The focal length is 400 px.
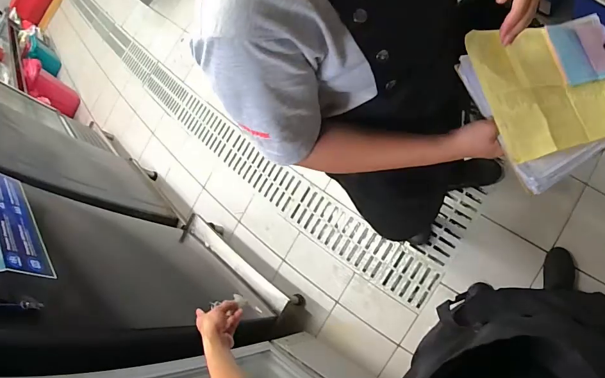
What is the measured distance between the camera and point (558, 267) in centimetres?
118.3

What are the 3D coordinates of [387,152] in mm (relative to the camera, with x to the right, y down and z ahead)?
(117, -50, 539)

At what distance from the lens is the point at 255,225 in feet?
6.093

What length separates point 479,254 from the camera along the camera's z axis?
1.356 metres

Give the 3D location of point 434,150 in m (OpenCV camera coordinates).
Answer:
(0.185, -0.054, 0.532)

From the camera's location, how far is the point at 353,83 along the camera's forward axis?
1.473 feet

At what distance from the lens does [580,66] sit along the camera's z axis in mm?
512

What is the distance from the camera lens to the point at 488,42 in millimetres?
511

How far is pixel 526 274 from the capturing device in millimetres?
1229

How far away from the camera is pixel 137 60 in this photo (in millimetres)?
2665

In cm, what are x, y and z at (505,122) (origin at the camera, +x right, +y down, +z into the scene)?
(27.4, -9.2, 48.5)

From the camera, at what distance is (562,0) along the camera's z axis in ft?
3.965
